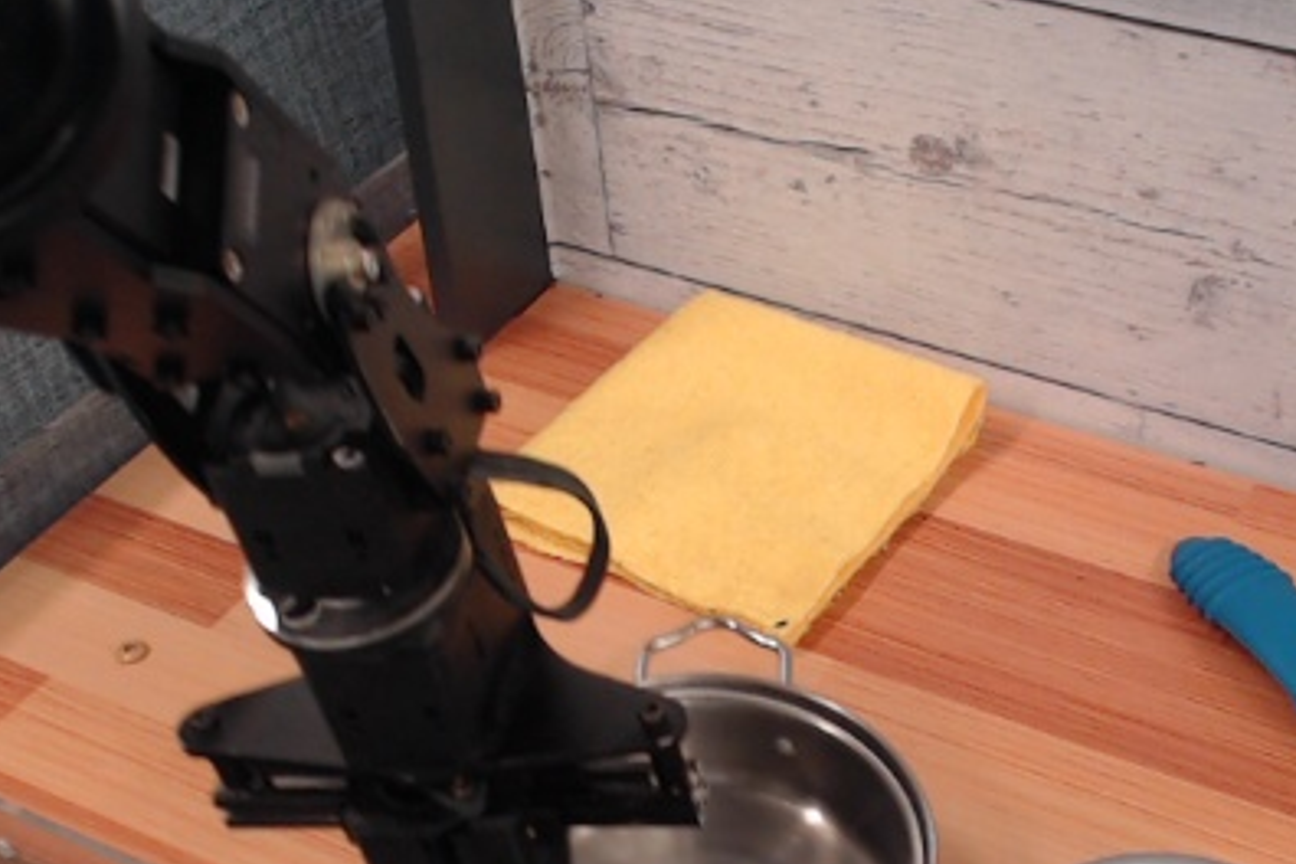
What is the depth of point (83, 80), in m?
0.23
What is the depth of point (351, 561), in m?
0.34
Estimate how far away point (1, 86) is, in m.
0.22
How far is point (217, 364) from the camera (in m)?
0.30
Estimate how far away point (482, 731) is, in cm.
38.4
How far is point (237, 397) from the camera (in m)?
0.34
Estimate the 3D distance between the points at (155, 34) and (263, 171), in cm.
2.4
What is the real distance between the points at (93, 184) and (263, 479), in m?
0.09
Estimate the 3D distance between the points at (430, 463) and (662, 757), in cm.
8.3
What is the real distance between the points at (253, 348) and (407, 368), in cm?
5.5
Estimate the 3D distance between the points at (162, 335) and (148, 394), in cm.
3.9
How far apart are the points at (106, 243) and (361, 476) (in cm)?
7.8
